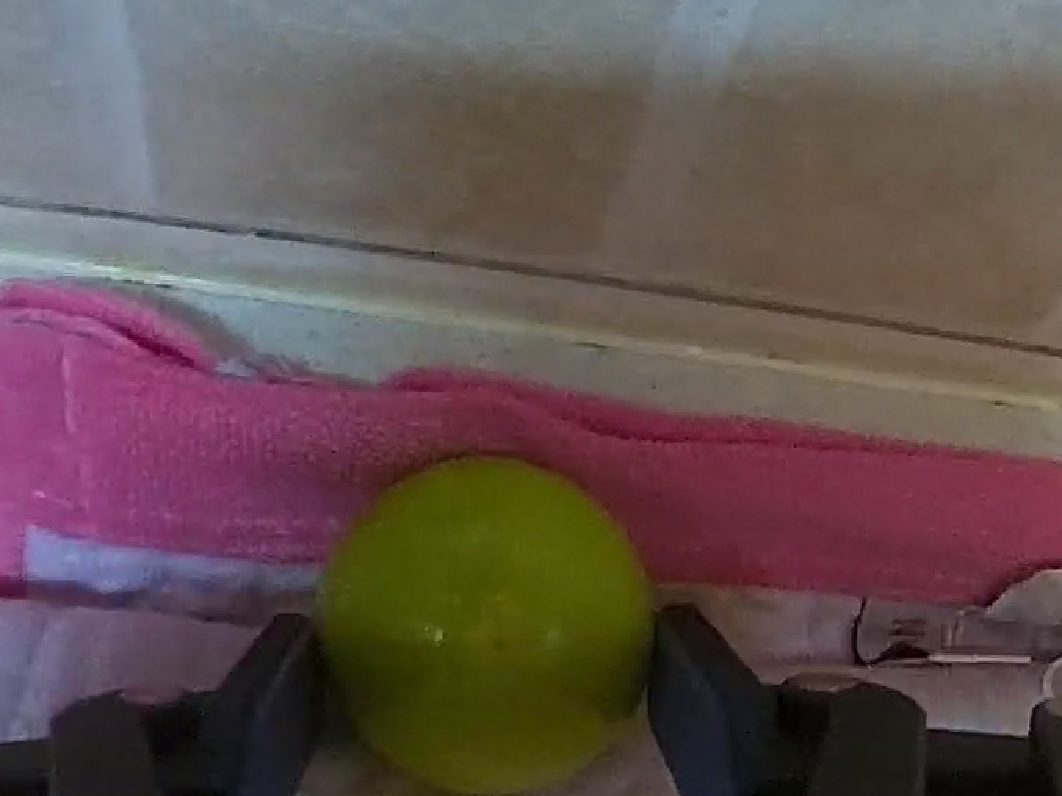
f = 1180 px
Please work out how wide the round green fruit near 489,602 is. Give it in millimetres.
about 42 mm
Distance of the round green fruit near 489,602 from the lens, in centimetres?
about 13.9 cm
